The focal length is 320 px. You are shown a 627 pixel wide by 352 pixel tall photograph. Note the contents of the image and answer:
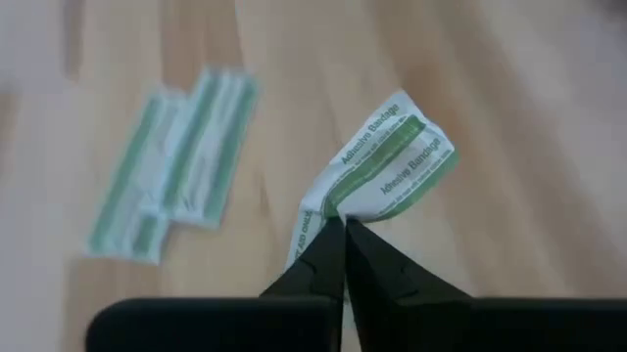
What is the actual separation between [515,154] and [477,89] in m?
0.046

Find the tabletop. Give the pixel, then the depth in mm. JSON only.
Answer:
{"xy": [509, 98], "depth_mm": 193}

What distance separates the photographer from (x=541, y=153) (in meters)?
0.180

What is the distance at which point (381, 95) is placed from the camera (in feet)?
0.612

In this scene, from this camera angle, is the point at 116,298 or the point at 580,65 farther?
the point at 580,65

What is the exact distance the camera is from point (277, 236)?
0.493 feet

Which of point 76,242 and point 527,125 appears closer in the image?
point 76,242

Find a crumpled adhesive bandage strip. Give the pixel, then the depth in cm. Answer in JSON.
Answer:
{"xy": [387, 161], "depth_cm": 11.4}

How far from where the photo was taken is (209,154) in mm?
164

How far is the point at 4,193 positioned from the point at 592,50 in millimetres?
355

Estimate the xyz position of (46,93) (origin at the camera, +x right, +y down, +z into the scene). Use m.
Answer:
(-0.146, -0.046, 0.171)

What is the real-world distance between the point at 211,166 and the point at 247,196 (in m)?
0.025

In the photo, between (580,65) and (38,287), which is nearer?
(38,287)

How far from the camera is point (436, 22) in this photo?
0.214 m

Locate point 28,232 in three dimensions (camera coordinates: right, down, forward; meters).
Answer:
(-0.130, 0.025, 0.143)

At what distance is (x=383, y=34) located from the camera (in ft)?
0.674

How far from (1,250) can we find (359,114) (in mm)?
182

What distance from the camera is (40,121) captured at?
0.164 metres

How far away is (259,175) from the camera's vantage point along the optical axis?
0.161 metres
